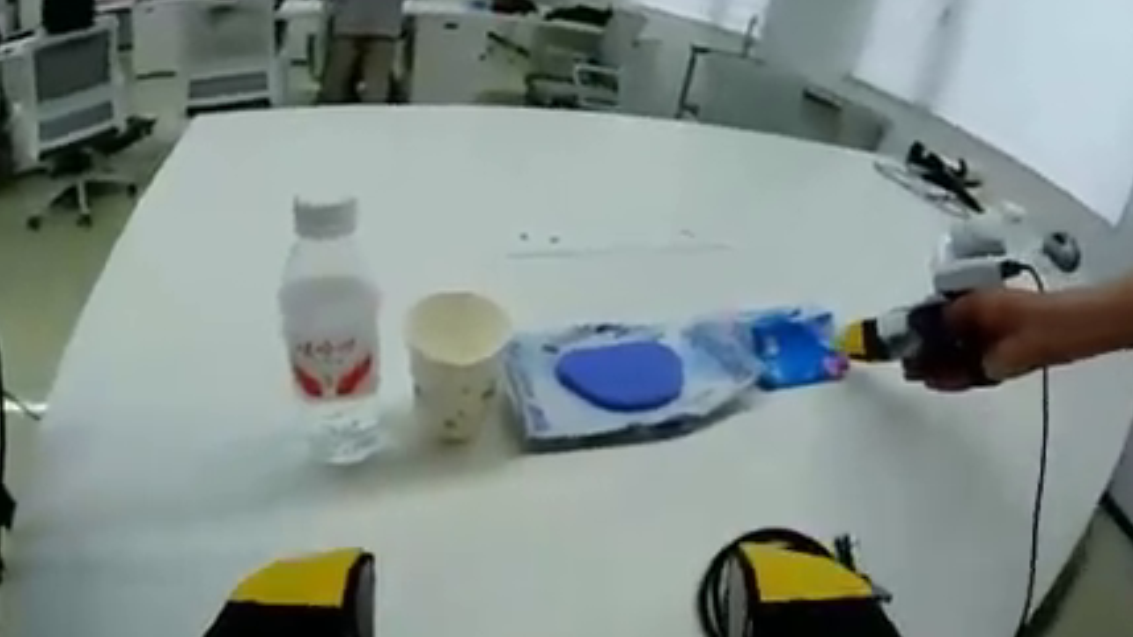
the paper cup width (real) (cm): 6
the paper cup overall length (cm): 10
the paper cup depth estimate (cm): 35
